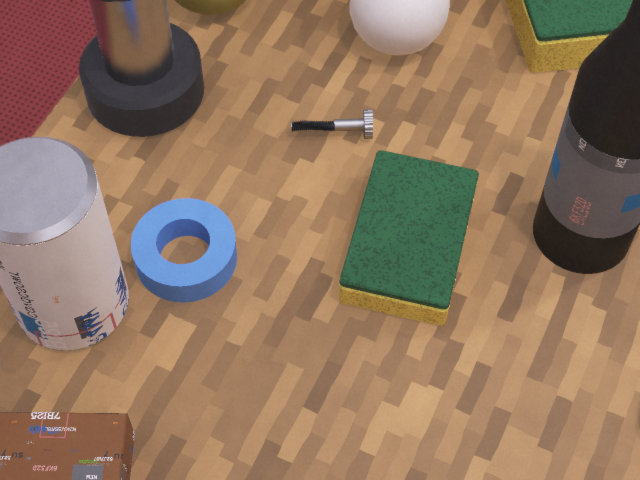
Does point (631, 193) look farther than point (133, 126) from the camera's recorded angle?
No

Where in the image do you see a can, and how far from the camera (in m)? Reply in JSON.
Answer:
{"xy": [58, 246], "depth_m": 0.547}

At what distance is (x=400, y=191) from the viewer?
0.668m

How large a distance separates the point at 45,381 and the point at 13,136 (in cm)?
105.1

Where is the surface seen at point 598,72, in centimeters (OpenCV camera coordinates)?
(13.8, -8.3, 55.1)

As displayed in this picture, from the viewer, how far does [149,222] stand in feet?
2.178

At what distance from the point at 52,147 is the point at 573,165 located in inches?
10.83

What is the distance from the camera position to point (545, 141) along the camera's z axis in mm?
722

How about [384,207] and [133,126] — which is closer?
[384,207]

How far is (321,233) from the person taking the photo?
2.240ft

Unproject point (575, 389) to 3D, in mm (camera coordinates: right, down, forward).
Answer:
(144, 85, 627)

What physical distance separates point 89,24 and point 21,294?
4.008 ft

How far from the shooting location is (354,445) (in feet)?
1.995

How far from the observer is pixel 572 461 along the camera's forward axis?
0.604 meters

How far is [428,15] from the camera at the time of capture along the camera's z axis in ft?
2.348

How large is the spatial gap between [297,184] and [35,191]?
0.199 metres

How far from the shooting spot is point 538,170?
0.709 m

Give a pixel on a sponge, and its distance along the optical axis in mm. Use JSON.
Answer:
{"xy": [408, 238], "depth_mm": 650}
